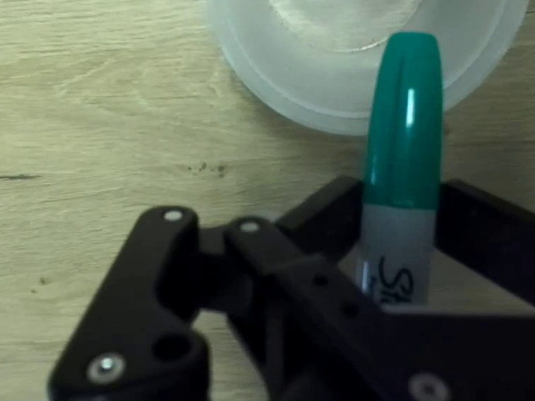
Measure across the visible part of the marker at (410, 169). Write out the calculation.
Real size ≈ 2.1 cm
Endpoints: (365, 166), (440, 171)
Size in the image = √((440 - 365)² + (171 - 166)²) = 75 px
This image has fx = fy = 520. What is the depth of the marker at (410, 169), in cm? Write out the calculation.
Depth = focal length × real size / size in the image = 520 × 2.1 / 75 = 14.6 cm
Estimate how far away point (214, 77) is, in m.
0.269
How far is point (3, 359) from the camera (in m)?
0.325
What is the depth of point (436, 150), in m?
0.146
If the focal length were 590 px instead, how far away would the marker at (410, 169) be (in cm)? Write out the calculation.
Depth = focal length × real size / size in the image = 590 × 2.1 / 75 = 16.5 cm
